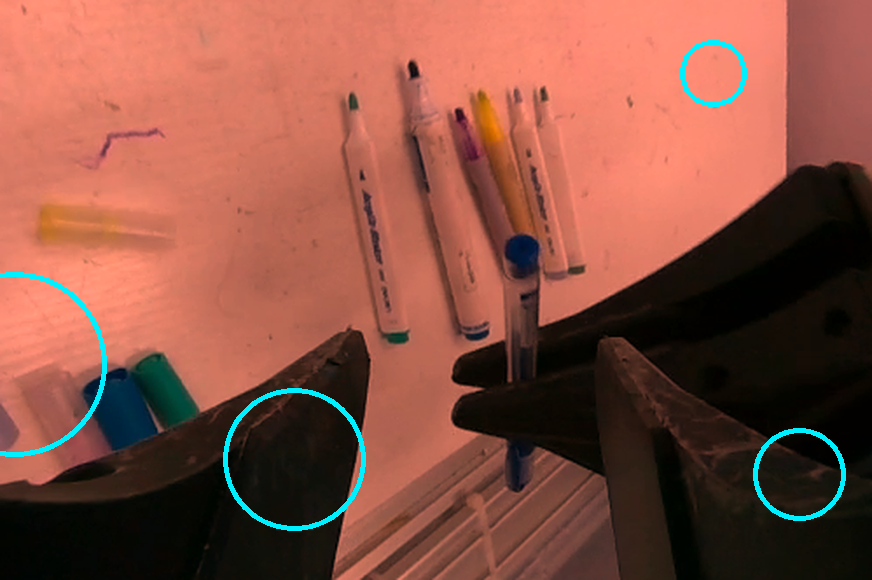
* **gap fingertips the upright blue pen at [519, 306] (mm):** 24
